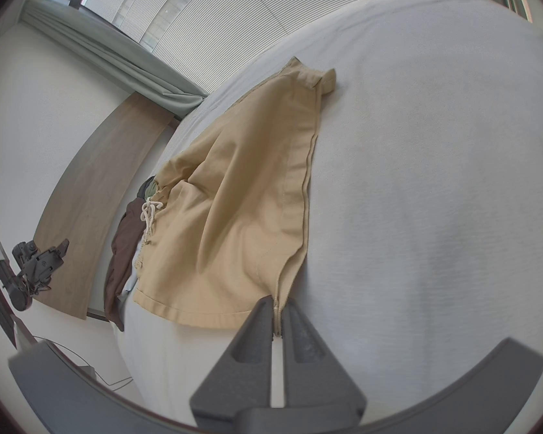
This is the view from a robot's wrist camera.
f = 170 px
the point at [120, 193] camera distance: 77 centimetres
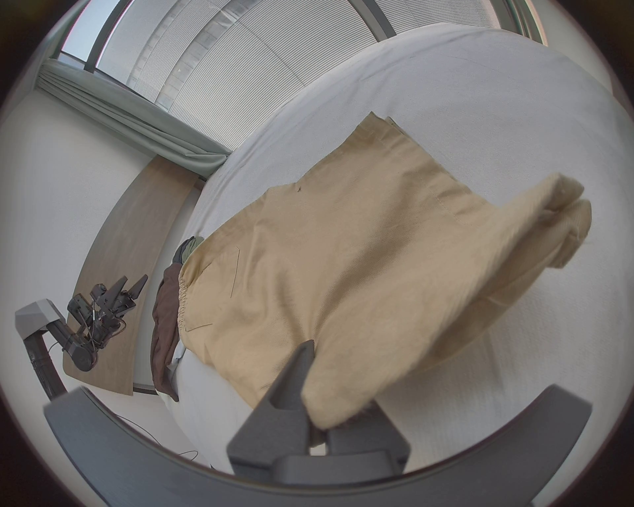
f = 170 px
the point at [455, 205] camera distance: 9 centimetres
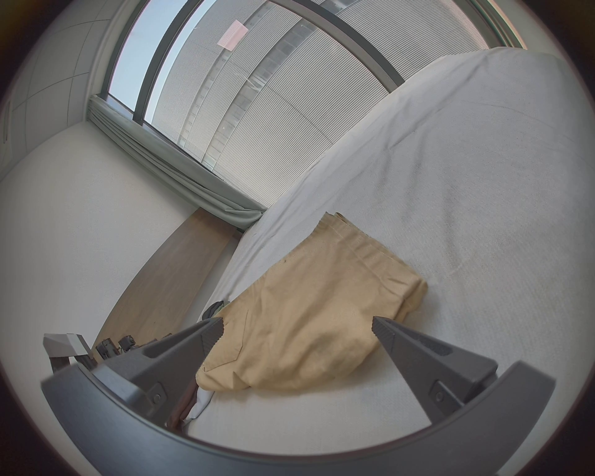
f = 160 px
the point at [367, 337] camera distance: 11 centimetres
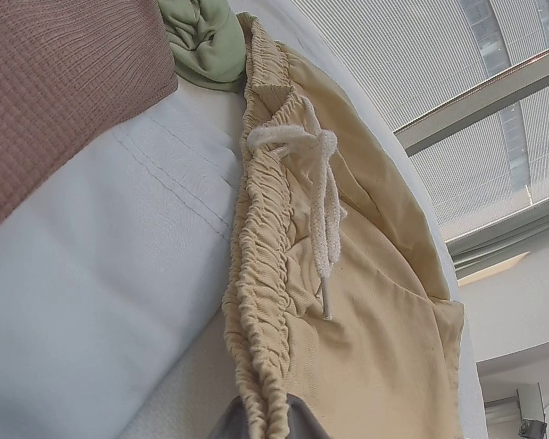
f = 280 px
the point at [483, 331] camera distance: 156 centimetres
